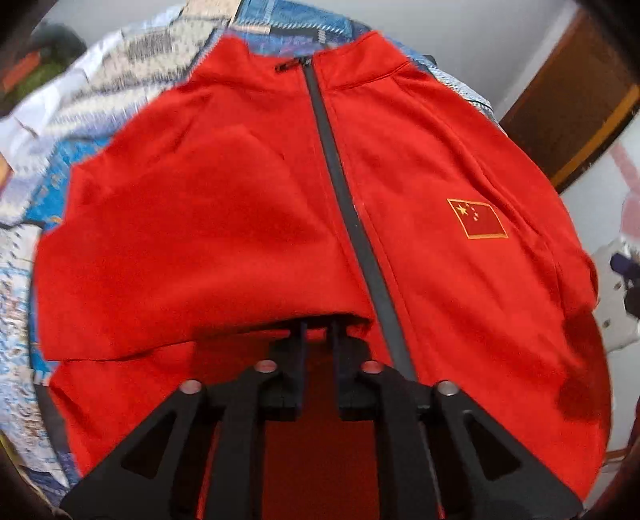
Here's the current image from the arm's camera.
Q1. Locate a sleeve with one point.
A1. (200, 256)

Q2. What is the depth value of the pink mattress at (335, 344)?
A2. No pink mattress in view, so I can't say.

